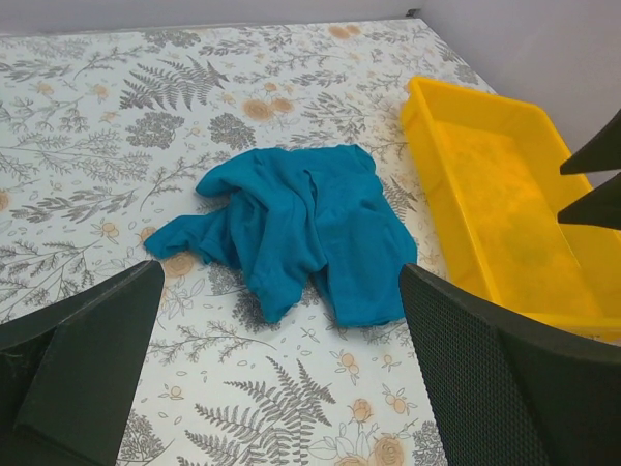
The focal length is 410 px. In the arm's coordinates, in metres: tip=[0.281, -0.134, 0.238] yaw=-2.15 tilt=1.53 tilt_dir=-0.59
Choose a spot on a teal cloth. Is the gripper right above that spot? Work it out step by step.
Teal cloth: at (306, 212)
Going straight down, the gripper lands at: (197, 406)
Offset right in the image ~ 0.071 m
Offset up in the image ~ 0.160 m
Image right, in the arm's axes = (cos(yaw), sin(yaw)) = (cos(-2.15), sin(-2.15)) = (-0.547, -0.837)
Image up, in the arm's axes = (-sin(yaw), cos(yaw)) = (0.837, -0.547)
Move = offset right * image right + offset up * image up = 0.071 * (-0.547, -0.837) + 0.160 * (0.837, -0.547) = (0.095, -0.147) m
New position = tip + move = (0.281, -0.134) + (0.095, -0.147) = (0.376, -0.281) m
Distance to move = sqrt(0.095**2 + (-0.147)**2) = 0.175 m
Lined up (within 0.02 m)? 0.175 >= 0.02, so no
